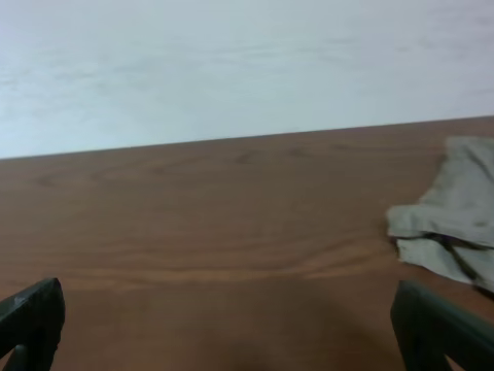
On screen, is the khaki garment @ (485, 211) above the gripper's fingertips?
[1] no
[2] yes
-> 2
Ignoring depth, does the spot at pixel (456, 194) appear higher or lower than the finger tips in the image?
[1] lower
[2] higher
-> 2
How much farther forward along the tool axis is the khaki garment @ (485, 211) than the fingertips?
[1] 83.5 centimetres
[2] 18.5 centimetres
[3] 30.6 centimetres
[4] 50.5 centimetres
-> 2
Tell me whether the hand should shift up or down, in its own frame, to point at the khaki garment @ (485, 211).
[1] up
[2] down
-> 2
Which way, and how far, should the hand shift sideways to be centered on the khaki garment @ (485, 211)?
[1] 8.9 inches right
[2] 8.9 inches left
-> 1
